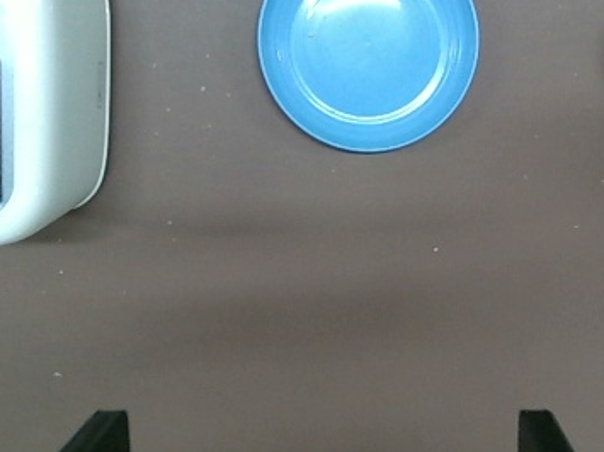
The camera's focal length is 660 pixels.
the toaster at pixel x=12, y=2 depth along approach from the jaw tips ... 26.7cm.
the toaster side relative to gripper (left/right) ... Left.
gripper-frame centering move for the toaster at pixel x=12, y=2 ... Left: 21.7cm, up: 15.0cm.
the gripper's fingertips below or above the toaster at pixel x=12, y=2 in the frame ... Below.
